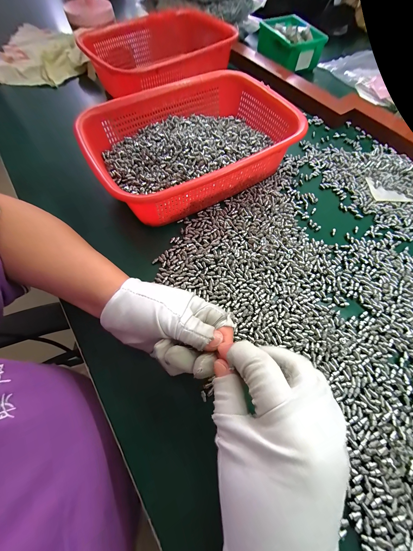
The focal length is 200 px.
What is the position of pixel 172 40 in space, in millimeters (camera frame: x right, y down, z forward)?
(-85, -597, 506)

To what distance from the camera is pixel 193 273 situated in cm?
25.1

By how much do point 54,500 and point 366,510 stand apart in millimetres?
247

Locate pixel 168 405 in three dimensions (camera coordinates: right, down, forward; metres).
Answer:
(-0.055, 0.188, 0.287)

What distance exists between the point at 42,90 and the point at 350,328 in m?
0.769

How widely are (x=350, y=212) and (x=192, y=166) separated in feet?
0.802

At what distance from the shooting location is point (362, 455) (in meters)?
0.177

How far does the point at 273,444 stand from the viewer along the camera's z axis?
10.3 centimetres

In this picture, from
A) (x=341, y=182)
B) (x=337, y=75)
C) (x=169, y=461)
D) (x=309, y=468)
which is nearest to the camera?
(x=309, y=468)

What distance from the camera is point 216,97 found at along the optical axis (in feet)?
1.152

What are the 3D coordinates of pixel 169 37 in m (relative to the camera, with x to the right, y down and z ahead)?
(-0.092, -0.593, 0.496)

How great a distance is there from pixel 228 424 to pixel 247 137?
1.272 ft

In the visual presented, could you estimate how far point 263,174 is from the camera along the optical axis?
304mm

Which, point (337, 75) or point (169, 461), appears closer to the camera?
point (169, 461)

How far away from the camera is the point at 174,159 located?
11.10 inches

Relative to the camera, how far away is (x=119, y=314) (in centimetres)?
17.0

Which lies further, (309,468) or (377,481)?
(377,481)

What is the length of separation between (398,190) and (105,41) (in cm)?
64.4

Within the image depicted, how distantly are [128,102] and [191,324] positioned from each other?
0.341 meters

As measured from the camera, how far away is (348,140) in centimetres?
36.6

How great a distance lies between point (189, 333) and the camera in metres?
0.163

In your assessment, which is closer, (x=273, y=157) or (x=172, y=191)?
(x=172, y=191)

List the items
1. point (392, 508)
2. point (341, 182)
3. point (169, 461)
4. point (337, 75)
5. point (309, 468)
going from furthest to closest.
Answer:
1. point (337, 75)
2. point (341, 182)
3. point (169, 461)
4. point (392, 508)
5. point (309, 468)
